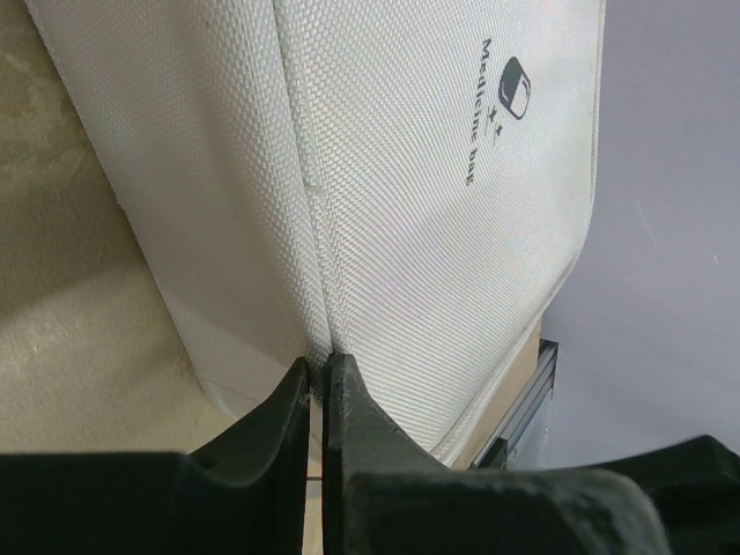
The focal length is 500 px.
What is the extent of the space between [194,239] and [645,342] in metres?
0.652

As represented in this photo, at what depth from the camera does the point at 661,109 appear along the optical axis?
1.762ft

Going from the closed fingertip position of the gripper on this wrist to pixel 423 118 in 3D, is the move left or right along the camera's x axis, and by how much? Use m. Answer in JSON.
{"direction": "right", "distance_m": 0.029}

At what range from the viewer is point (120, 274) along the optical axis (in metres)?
0.171

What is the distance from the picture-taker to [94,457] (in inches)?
1.33

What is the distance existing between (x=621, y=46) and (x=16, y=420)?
61.4 cm

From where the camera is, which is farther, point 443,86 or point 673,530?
point 673,530

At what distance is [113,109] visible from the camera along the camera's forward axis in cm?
13.5

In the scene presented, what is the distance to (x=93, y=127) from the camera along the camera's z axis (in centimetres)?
14.8

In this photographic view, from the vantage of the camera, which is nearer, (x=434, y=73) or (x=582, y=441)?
(x=434, y=73)

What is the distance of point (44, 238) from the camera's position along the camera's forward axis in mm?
148

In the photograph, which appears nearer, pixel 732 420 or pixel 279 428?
pixel 279 428

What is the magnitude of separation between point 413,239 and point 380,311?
0.026 meters

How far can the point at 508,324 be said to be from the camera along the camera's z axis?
0.242m

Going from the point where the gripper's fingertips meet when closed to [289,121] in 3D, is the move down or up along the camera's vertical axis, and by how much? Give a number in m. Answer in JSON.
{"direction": "up", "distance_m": 0.062}

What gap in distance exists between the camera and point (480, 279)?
0.679ft

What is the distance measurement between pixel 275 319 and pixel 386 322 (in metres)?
0.036

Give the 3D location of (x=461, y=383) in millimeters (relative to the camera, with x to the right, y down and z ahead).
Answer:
(39, 45, 211)

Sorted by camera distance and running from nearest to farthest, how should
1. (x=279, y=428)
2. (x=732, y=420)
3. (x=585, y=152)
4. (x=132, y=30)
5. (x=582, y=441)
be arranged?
1. (x=279, y=428)
2. (x=132, y=30)
3. (x=585, y=152)
4. (x=732, y=420)
5. (x=582, y=441)

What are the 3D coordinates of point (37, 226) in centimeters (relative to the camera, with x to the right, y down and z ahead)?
(-10.1, -1.6, 14.6)

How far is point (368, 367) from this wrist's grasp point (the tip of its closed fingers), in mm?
14

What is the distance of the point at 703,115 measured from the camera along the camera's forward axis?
0.519 meters

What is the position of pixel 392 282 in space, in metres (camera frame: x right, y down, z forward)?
(0.007, 0.002, 0.156)

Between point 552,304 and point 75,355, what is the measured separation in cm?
64.5

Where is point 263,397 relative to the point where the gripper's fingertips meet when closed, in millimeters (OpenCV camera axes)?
(-25, 15, 25)

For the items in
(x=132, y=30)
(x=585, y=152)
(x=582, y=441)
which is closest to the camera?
(x=132, y=30)

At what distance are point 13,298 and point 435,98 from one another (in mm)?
142
